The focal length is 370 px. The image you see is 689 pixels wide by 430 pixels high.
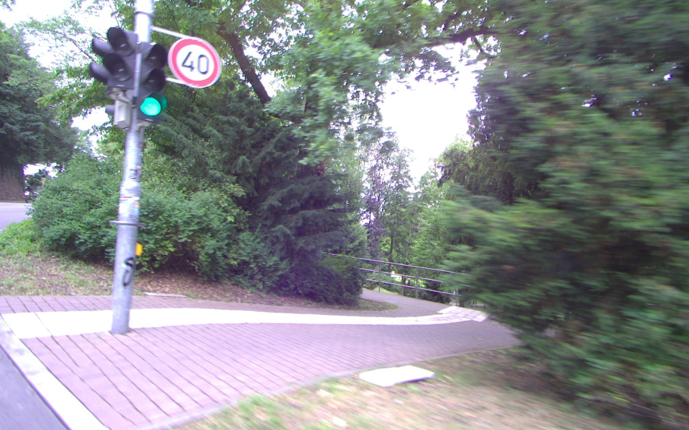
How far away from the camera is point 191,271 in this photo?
8.44m

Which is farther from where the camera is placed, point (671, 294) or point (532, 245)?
point (532, 245)

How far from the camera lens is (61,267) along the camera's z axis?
6667mm

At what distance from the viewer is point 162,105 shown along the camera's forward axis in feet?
13.8

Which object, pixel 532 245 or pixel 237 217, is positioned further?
pixel 237 217

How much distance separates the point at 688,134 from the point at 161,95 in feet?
16.5

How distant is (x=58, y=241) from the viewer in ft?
25.2

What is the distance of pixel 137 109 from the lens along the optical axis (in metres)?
4.13

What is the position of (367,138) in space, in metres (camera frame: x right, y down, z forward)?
(0.37, -1.19, 6.04)

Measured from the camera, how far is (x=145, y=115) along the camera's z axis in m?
4.16

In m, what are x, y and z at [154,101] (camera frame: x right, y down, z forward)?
(-2.17, -1.24, 4.28)

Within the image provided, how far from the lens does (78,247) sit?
708 cm

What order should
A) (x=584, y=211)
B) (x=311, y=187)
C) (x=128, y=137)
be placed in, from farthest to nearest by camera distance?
(x=311, y=187) → (x=128, y=137) → (x=584, y=211)

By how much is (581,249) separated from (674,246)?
1.87 feet

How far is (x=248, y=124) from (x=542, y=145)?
27.7 feet

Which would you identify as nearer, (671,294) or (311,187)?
(671,294)

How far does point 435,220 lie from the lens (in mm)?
31911

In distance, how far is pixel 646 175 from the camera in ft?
8.50

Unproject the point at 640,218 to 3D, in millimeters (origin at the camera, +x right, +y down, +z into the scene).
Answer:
(2077, 22, 2617)

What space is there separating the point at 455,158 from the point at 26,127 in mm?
33529

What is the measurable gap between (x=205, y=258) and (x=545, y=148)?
21.6 feet

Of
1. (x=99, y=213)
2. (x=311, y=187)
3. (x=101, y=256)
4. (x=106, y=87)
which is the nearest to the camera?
(x=106, y=87)

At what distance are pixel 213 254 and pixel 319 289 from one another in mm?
3426
